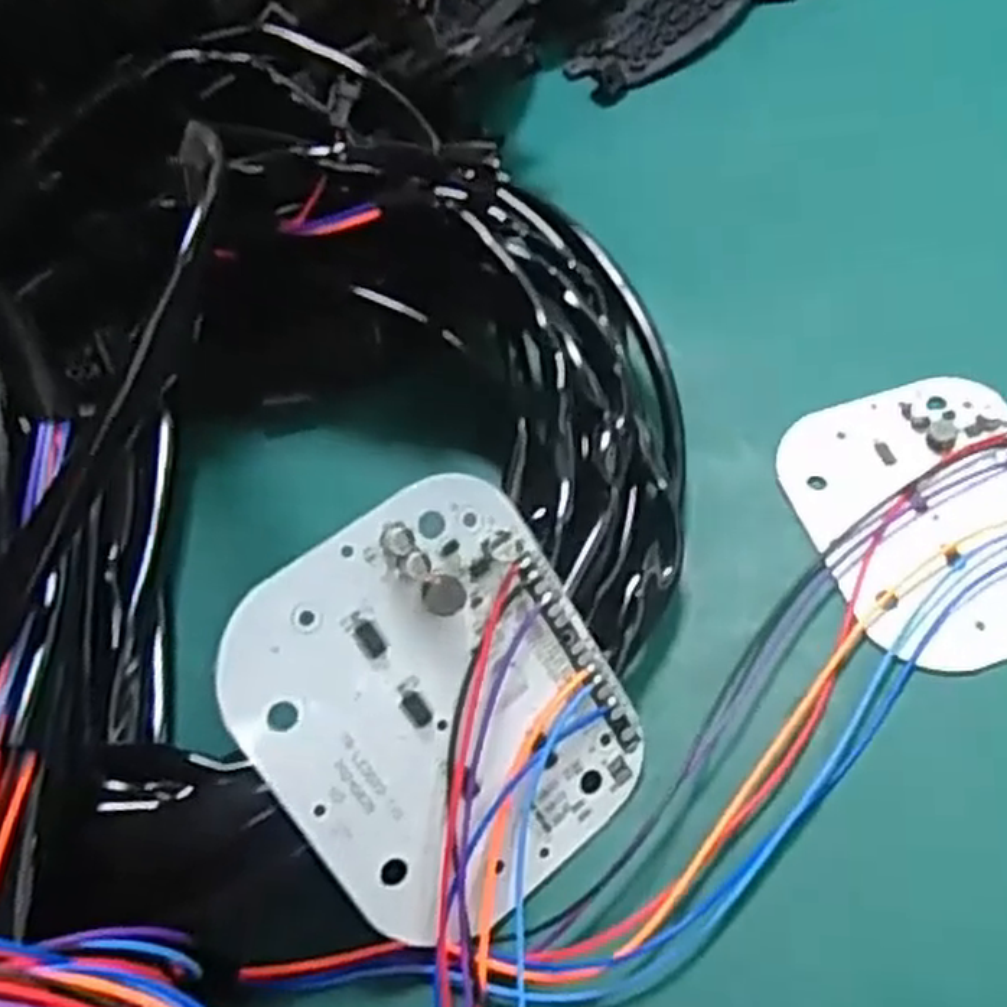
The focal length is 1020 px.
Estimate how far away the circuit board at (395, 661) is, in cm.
24.8
